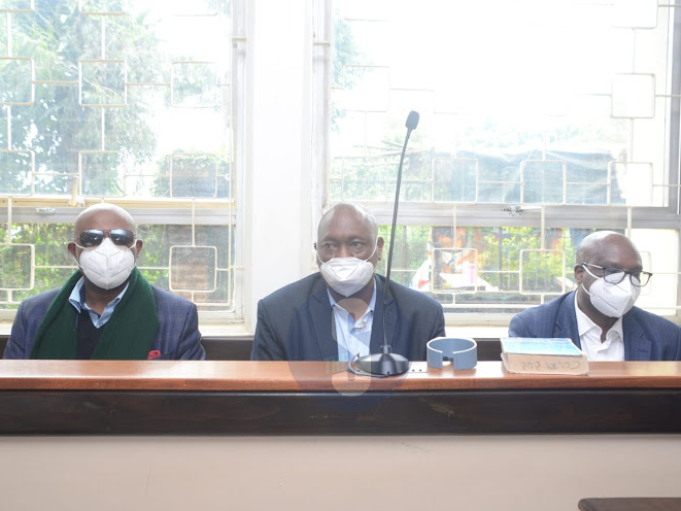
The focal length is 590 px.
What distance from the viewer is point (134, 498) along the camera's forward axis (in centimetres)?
106

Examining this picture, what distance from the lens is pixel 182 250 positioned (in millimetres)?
2798

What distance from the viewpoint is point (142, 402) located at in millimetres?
1054

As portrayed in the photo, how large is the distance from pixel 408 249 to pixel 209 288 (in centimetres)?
97

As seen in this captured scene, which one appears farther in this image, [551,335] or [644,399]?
[551,335]

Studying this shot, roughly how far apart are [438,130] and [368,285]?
42.5 inches

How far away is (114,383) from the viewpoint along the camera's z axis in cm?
106

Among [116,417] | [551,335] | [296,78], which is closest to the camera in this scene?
[116,417]

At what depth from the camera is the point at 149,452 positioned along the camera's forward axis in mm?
1067

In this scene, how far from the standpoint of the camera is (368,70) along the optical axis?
9.27 ft

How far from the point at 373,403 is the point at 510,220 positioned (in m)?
2.04

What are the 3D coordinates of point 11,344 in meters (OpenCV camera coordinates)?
(-1.19, 0.32, 2.13)

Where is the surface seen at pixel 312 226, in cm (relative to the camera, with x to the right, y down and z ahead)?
(-13, -14, 273)

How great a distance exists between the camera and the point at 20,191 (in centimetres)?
279

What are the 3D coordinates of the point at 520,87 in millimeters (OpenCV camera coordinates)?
(876, -819, 2887)

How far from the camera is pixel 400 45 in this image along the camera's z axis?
2.84 metres

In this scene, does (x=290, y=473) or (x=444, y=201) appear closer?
(x=290, y=473)

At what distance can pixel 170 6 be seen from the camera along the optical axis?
279 cm

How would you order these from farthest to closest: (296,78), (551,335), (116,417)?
1. (296,78)
2. (551,335)
3. (116,417)

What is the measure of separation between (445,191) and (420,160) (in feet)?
0.63

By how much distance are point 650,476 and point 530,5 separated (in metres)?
2.44

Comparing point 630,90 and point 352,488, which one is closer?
point 352,488

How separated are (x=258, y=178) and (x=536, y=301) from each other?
1.47 meters
